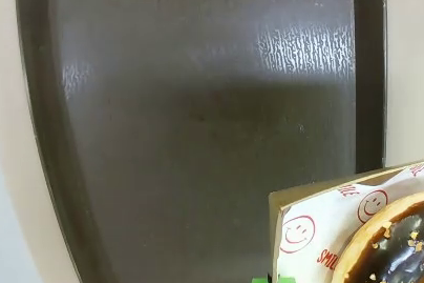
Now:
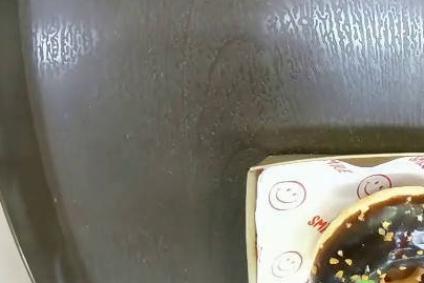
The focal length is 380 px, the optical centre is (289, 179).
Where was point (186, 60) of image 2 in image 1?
[162, 127]
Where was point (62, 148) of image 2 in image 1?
[92, 181]
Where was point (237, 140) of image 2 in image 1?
[194, 169]
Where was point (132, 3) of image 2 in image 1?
[129, 97]
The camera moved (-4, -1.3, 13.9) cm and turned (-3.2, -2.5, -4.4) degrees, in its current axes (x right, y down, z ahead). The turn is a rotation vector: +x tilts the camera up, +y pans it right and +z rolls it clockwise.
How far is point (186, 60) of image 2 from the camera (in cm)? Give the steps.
Match in image 1: (162, 127)
Lens distortion: too large to triangulate
Depth: about 16.2 cm
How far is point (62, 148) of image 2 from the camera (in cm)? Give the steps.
Match in image 1: (92, 181)
Lens distortion: too large to triangulate
Depth: about 17.6 cm
